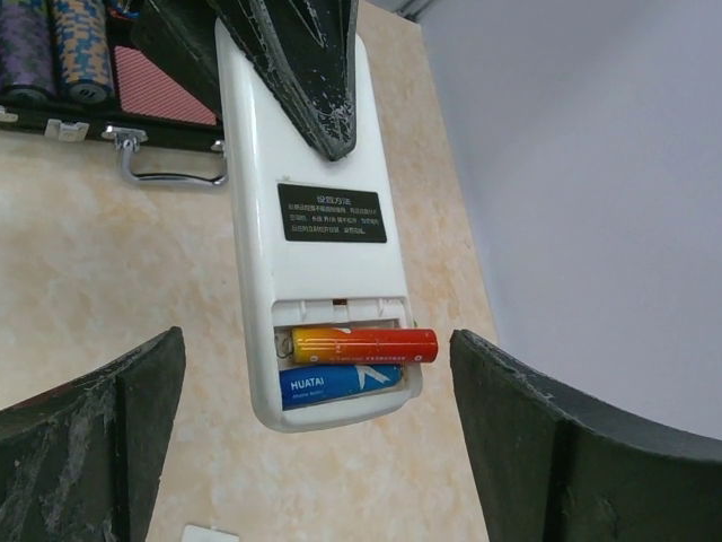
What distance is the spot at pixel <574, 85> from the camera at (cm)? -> It's 63.8 centimetres away.
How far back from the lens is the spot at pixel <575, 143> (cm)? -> I'd say 63.7 centimetres.
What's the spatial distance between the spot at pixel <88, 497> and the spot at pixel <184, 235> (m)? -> My estimate is 0.371 metres.
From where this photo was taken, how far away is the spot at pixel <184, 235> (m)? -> Approximately 0.432 metres.
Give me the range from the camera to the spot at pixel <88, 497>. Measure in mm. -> Close to 85 millimetres.
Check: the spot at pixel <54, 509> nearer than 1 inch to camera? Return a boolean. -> False
